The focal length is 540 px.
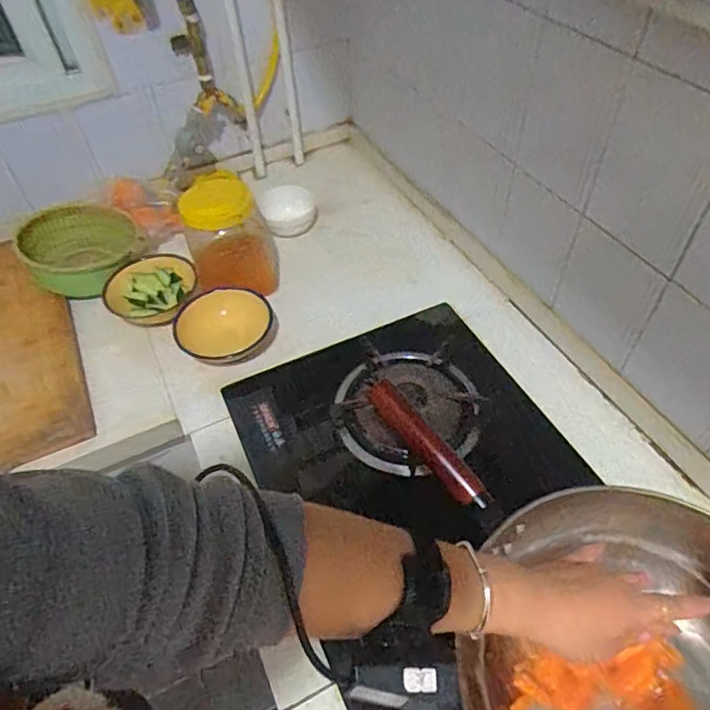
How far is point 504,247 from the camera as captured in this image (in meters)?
0.933

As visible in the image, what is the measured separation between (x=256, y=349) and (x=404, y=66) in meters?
0.818

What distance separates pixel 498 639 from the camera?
1.658 feet

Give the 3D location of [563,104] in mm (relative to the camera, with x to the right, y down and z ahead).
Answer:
(287, -345, 742)

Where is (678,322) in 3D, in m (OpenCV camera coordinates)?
(0.400, -0.040, 0.664)

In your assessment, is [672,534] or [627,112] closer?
[672,534]

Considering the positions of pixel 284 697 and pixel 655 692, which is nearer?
pixel 655 692

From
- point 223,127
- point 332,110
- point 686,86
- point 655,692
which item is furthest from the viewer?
point 332,110

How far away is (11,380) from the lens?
2.774 feet

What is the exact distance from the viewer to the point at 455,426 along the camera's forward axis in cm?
75.9

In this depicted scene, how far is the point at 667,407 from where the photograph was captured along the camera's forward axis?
0.720 metres

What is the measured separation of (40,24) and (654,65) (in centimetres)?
161.8

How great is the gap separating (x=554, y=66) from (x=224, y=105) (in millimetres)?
671

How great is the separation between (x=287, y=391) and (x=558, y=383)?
424mm

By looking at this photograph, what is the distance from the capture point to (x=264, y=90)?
113.1 centimetres

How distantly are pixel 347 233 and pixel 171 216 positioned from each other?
351 millimetres

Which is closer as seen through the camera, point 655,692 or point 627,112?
point 655,692

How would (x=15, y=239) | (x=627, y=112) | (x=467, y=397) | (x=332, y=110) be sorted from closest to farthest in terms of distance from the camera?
1. (x=627, y=112)
2. (x=467, y=397)
3. (x=15, y=239)
4. (x=332, y=110)

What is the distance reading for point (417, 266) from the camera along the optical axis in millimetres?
976

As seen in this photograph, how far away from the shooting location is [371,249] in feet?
3.359

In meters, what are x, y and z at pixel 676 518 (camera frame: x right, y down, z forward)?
(0.309, 0.157, 0.517)

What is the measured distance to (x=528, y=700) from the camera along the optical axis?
486mm

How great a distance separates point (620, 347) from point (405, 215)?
486 mm
